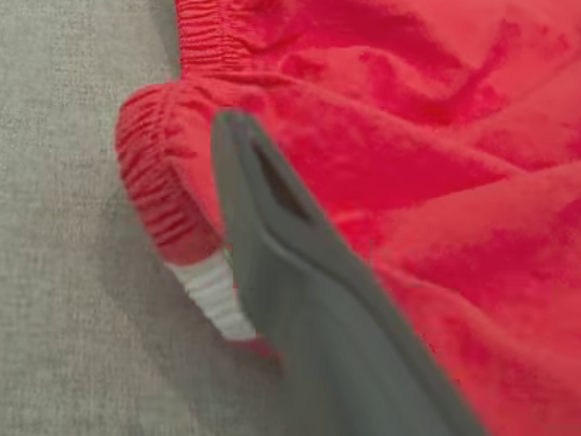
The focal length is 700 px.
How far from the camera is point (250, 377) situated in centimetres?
17.9

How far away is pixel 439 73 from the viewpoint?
0.25 meters

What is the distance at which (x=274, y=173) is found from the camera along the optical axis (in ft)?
0.31

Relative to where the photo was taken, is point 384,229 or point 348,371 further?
point 384,229

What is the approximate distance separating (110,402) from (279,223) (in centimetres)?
9.4

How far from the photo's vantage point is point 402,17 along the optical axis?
243mm

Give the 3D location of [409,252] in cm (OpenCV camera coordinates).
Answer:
(2.4, 0.6, 16.9)

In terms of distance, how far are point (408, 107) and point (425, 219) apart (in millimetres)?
72

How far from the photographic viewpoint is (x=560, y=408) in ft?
0.51

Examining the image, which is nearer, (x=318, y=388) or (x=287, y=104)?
(x=318, y=388)

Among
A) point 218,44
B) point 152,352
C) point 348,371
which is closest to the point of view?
point 348,371

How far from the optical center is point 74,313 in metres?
0.17

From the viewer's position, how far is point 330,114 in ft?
0.62

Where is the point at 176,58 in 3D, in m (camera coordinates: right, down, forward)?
(-0.038, -0.057, 0.248)

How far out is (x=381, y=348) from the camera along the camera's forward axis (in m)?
0.08

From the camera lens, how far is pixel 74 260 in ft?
0.60

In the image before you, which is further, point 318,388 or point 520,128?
point 520,128

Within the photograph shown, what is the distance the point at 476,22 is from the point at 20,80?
15.9 cm

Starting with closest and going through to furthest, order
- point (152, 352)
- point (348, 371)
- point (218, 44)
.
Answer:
point (348, 371) → point (152, 352) → point (218, 44)

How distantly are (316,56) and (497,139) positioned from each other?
0.06 meters

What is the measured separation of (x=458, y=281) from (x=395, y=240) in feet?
0.05

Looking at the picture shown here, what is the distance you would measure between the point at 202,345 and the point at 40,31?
0.440ft

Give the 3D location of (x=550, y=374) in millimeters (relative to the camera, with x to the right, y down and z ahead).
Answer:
(46, 28, 156)
